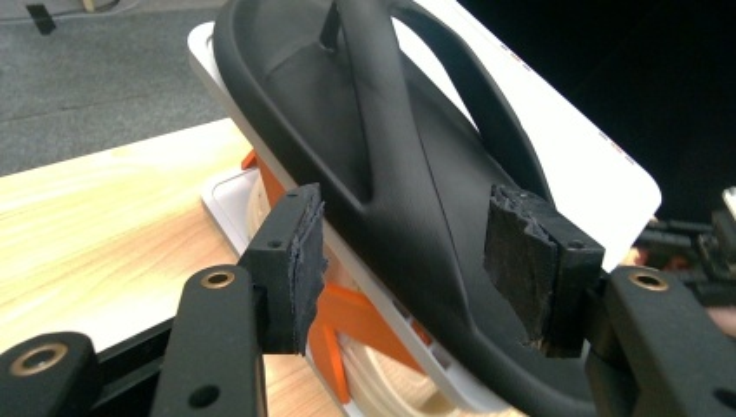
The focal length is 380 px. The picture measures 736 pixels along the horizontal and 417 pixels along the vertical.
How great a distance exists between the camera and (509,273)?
9.5cm

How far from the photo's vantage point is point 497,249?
0.102m

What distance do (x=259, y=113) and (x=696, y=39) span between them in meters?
1.246

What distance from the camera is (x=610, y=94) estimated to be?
1.150 metres

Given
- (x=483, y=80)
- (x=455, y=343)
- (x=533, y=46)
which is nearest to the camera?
(x=455, y=343)

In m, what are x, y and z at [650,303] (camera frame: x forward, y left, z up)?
(0.062, -0.047, -0.016)

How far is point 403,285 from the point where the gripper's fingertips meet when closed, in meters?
0.046

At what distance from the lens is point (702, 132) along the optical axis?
1001 mm

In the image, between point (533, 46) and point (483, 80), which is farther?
point (533, 46)

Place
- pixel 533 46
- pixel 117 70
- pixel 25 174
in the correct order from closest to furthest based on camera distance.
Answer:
pixel 25 174 → pixel 117 70 → pixel 533 46

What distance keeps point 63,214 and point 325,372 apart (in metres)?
0.250

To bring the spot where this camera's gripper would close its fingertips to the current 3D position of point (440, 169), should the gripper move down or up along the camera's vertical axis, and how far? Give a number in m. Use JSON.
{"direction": "up", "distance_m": 0.030}

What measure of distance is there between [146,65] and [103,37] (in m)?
0.171

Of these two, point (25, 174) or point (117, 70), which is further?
point (117, 70)

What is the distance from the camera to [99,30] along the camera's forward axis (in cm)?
122.8

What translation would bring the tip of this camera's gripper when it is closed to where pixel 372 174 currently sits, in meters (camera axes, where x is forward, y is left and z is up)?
(0.044, 0.008, 0.022)

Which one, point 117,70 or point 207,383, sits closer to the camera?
point 207,383

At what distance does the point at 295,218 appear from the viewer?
8.7cm

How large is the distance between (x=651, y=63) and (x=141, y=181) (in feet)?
4.200

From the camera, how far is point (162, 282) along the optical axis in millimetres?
304

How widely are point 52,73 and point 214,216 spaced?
117.2 cm

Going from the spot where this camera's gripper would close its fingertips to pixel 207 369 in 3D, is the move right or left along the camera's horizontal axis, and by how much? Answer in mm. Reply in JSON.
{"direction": "left", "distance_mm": 31}

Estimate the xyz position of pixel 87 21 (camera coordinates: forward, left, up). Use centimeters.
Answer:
(123.0, 92.3, 61.6)

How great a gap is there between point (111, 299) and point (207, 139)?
0.174 m

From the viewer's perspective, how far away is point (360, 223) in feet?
0.520

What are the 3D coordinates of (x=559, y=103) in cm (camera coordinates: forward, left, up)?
(30.8, -15.7, 8.7)

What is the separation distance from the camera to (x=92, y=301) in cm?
28.2
